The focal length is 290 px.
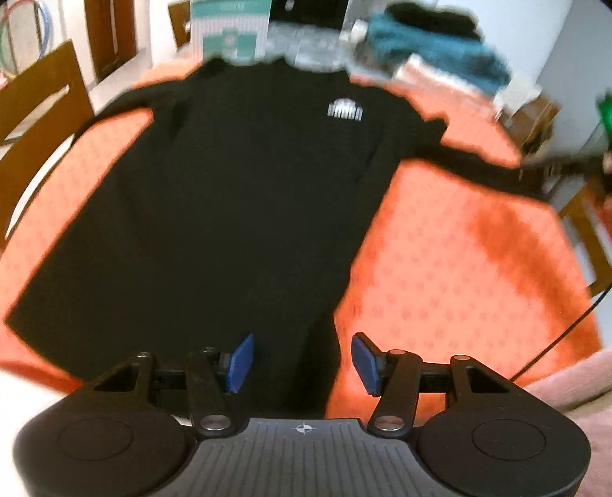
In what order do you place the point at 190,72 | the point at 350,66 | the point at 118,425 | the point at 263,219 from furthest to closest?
the point at 350,66, the point at 190,72, the point at 263,219, the point at 118,425

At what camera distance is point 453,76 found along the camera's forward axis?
1.730 ft

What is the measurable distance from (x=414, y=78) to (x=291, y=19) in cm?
58.6

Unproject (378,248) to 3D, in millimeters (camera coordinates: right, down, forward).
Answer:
(68, -1, 273)

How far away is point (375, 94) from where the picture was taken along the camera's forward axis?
1.538ft

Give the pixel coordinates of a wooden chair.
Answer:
[58,120]

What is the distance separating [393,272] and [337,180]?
4.62 inches

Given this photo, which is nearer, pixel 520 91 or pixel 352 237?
pixel 352 237

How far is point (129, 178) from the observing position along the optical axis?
0.27 metres

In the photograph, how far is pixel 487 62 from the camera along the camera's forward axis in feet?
1.55

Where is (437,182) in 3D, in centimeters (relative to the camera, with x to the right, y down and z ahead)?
(17.3, -9.0, 35.8)

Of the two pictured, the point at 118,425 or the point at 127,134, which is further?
the point at 127,134

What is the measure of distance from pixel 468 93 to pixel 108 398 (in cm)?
76.2

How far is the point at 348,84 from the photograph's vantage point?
48.1cm

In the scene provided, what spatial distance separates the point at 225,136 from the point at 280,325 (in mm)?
242

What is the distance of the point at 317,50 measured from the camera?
25.45 inches

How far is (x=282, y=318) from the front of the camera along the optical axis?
21.3 cm

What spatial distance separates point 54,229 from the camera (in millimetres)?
228
